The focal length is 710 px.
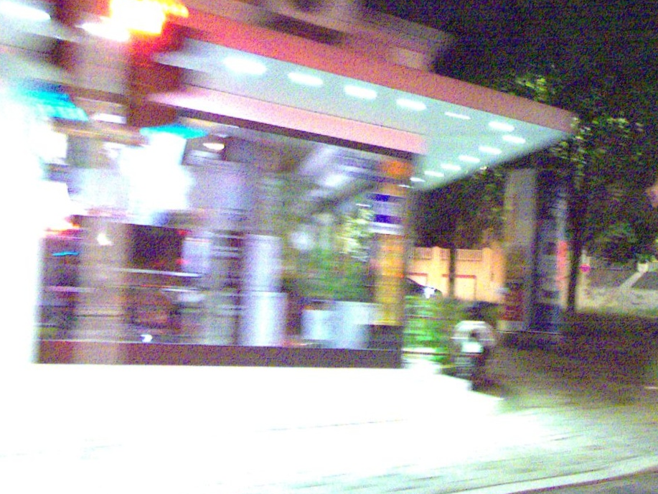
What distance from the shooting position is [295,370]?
6846 mm

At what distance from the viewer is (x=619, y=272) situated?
144 ft

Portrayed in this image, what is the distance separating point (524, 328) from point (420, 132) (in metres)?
9.18

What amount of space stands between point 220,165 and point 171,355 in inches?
72.9

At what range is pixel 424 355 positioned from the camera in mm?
10238

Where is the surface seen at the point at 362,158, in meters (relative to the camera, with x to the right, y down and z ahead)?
(0.33, -0.87, 7.33)

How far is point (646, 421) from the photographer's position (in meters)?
7.17

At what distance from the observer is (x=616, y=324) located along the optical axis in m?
19.9

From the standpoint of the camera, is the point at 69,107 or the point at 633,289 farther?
the point at 633,289

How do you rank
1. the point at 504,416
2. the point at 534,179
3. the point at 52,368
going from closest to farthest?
the point at 52,368, the point at 504,416, the point at 534,179

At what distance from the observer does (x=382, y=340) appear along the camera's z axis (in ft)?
23.9

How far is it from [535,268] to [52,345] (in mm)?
12306

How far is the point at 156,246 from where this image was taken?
6806 mm

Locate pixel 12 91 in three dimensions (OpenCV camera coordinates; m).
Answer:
(-2.50, -1.17, 5.66)

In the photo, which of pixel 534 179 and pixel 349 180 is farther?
pixel 534 179

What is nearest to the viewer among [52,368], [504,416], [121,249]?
[52,368]

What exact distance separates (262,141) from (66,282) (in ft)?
8.32

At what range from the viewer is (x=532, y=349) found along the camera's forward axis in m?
14.5

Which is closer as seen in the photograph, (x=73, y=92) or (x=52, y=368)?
(x=73, y=92)

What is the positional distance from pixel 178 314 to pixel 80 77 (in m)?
3.05

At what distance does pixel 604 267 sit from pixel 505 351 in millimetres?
33628

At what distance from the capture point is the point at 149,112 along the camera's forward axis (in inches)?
182

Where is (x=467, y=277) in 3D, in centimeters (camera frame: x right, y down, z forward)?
(898, 192, 4573)
